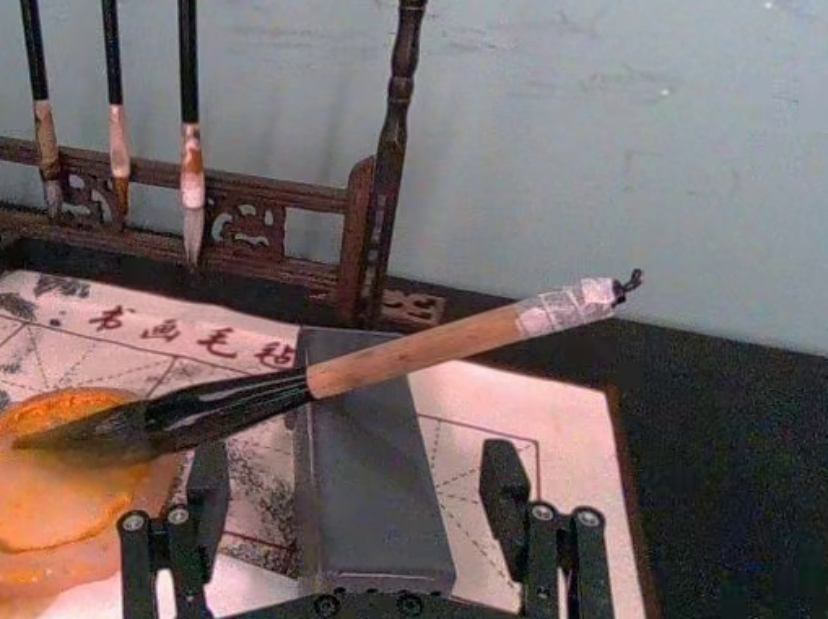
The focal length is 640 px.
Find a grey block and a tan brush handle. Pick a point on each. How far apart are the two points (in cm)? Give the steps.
Grey block: pixel (371, 533), depth ~ 20.2 cm
Tan brush handle: pixel (575, 306), depth ~ 21.5 cm
Difference in the image plane ~ 9.9 cm
Depth difference = 21.5 - 20.2 = 1.3 cm
Distance = sqrt(difference in the image plane**2 + depth difference**2) = sqrt(9.9**2 + 1.3**2) = 10.0 cm
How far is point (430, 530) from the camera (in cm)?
20.5
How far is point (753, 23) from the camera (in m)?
0.35
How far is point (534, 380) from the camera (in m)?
0.37
